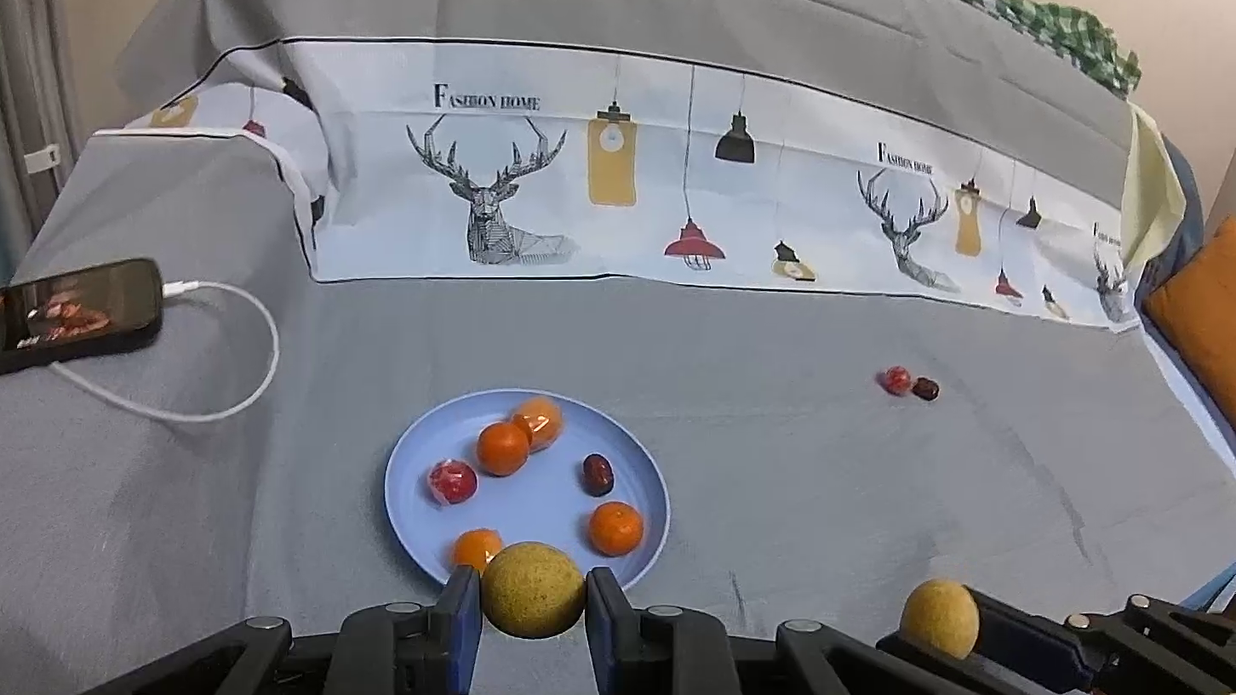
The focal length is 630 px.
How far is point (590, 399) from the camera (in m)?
0.538
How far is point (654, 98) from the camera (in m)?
0.684
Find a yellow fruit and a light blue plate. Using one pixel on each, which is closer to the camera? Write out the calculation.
Yellow fruit: pixel (534, 583), depth: about 12.9 cm
Light blue plate: pixel (543, 504), depth: about 44.7 cm
Comparison: 12.9 < 44.7
Closer to the camera: yellow fruit
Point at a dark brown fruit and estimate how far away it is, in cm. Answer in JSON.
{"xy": [599, 476], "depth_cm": 45.5}
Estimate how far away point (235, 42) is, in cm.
57.3
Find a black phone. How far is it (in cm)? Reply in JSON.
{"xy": [108, 307], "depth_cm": 28.9}
